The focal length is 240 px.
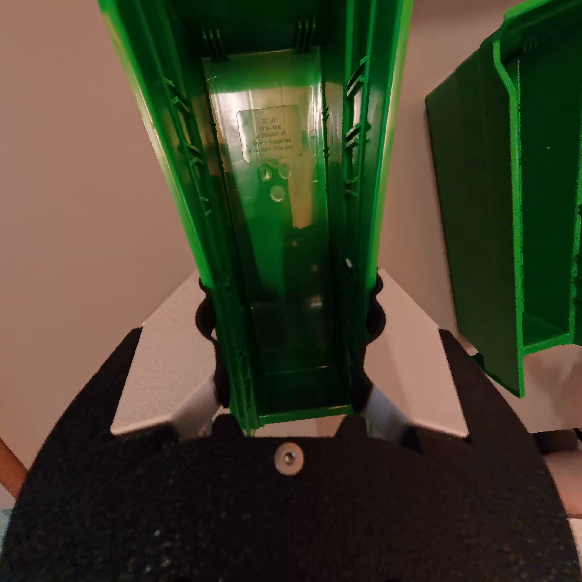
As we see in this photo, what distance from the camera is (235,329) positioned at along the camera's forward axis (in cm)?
15.8

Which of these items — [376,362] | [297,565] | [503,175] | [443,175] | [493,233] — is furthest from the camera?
[443,175]

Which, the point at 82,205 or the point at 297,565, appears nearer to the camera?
the point at 297,565

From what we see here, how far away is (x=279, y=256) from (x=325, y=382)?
120 millimetres

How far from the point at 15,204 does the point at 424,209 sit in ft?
1.349

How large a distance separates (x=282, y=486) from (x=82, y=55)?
324 mm

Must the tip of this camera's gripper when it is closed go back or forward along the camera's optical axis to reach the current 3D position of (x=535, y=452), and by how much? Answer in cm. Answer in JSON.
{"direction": "back", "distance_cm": 9.8}

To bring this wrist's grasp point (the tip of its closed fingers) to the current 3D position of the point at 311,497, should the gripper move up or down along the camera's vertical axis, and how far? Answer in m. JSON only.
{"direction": "down", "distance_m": 0.052}

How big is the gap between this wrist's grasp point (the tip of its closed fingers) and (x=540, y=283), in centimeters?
29.4

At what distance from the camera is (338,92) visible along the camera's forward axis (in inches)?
5.35

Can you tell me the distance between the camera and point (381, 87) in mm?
92

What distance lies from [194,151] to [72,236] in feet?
0.734

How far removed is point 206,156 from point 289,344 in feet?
0.525

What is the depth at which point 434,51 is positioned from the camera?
20.6cm

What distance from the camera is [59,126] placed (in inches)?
8.57

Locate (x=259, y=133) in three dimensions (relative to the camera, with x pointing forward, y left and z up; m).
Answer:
(0.168, 0.021, 0.108)

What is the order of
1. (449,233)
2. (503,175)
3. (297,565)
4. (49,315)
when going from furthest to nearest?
1. (49,315)
2. (449,233)
3. (503,175)
4. (297,565)

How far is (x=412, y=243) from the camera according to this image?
26.9 cm

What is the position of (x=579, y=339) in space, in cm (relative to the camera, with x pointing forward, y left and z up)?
(25.3, -29.9, -5.0)

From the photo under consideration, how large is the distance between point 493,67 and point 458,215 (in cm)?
11.3

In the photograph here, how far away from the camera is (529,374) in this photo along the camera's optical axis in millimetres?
345

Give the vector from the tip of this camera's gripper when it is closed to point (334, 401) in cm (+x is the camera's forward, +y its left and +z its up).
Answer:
(5.3, -3.6, -10.7)

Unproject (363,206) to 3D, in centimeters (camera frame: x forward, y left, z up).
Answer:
(11.7, -3.5, 4.1)

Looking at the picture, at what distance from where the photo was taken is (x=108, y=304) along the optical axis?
0.284 meters

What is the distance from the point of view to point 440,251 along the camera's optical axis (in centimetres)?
27.3

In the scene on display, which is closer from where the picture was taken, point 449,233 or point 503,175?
point 503,175

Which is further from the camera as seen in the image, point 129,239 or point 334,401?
point 129,239
